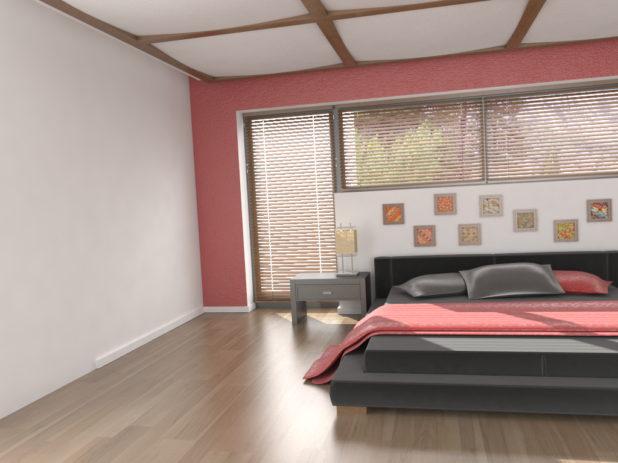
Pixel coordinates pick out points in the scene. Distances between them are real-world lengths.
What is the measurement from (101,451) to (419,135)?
4.03 meters

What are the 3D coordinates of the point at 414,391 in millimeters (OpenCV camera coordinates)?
(543, 821, 2743)

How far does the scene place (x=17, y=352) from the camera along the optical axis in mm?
3176

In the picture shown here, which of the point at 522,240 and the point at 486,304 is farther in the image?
the point at 522,240

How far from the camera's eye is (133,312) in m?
4.42

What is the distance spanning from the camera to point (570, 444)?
7.87ft

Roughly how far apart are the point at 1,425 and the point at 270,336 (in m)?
2.14

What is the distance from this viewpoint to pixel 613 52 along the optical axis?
15.4 ft

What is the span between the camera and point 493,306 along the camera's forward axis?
3.73m

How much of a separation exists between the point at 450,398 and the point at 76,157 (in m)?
2.93

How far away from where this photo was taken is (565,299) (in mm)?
3998

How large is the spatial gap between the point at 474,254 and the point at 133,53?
348 centimetres

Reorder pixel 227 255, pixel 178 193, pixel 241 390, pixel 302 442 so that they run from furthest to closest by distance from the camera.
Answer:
pixel 227 255 > pixel 178 193 > pixel 241 390 > pixel 302 442

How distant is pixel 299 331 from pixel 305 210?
56.5 inches

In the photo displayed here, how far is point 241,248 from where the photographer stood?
5.61 metres

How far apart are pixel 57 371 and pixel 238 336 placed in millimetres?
1532

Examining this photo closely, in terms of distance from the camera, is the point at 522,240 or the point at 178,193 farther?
the point at 178,193

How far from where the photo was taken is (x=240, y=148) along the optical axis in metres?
5.61

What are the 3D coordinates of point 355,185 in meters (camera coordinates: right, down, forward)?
(0.48, -0.47, 5.48)

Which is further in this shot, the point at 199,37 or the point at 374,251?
the point at 374,251

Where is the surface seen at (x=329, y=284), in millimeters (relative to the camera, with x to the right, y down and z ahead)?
(184, 486, 4867)

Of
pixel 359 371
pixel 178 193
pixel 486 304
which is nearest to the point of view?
pixel 359 371

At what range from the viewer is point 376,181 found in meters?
5.43
